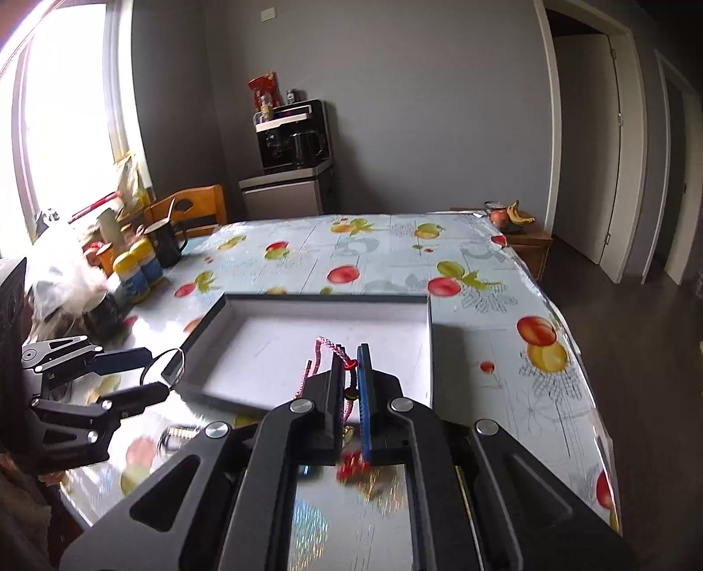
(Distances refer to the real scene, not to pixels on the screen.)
The point at (x=367, y=55) and the point at (x=331, y=249) sit about 1.218 metres from each other.
Along the camera's viewing axis, the point at (x=490, y=237) is 0.513 metres out.
Looking through the camera, the point at (x=338, y=275) is about 0.460 metres away.
The camera sees the point at (x=219, y=143) at a depth of 1.380 metres.
The point at (x=331, y=249) and the point at (x=367, y=55) differ in depth, and the closer of them is the point at (x=331, y=249).
